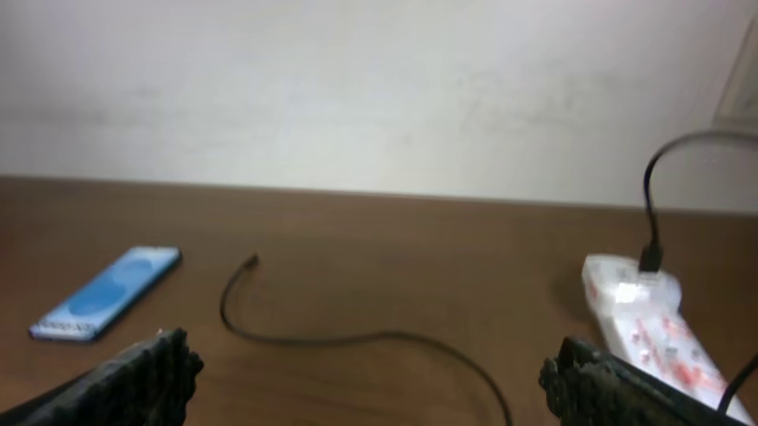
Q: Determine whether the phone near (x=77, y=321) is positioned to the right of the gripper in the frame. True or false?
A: false
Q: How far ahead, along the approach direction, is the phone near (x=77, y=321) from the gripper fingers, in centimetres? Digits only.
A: 23.9
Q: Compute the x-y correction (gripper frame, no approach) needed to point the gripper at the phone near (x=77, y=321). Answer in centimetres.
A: left: 31.2 and down: 19.7
